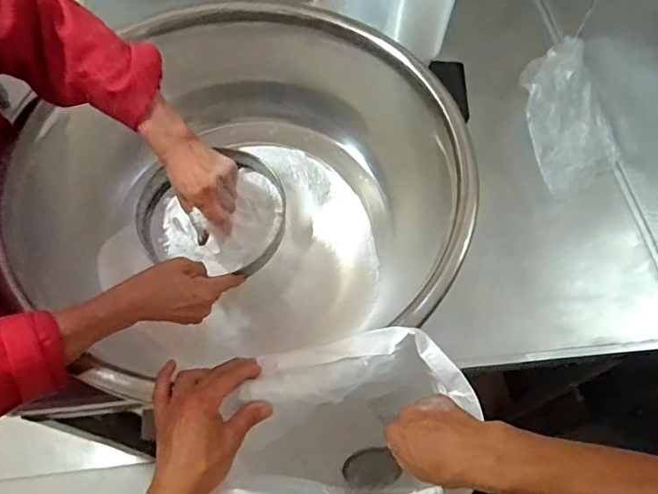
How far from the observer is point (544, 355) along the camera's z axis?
0.797 m

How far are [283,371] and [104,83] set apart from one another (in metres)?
0.415

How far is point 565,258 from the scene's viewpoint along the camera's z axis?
86.2 centimetres

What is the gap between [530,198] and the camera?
3.075 feet

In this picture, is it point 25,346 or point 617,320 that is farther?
point 617,320

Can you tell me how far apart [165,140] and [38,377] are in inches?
12.07

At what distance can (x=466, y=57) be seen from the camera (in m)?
1.351

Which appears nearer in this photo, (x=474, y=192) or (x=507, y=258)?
(x=474, y=192)

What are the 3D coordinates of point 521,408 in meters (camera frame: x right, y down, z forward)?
(0.524, 0.438, 1.354)

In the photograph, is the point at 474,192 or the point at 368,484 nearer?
the point at 474,192

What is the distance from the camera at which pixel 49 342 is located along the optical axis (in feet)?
1.695

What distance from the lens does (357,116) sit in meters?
0.835

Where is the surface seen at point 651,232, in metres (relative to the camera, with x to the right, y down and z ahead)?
(0.574, -0.026, 0.884)

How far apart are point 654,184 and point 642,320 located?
0.878ft

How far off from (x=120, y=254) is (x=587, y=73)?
0.950 metres

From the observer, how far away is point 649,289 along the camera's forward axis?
852 millimetres

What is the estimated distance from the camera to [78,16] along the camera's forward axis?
614mm

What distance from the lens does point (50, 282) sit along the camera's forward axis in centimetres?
66.5

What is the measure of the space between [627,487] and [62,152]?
2.546 ft

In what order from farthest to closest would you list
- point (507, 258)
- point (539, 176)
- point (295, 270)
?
point (539, 176), point (507, 258), point (295, 270)

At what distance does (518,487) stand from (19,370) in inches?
18.90

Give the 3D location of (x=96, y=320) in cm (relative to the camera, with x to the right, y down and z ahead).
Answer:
(-24.6, 7.7, 53.2)

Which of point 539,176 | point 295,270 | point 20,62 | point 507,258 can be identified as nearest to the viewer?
point 20,62
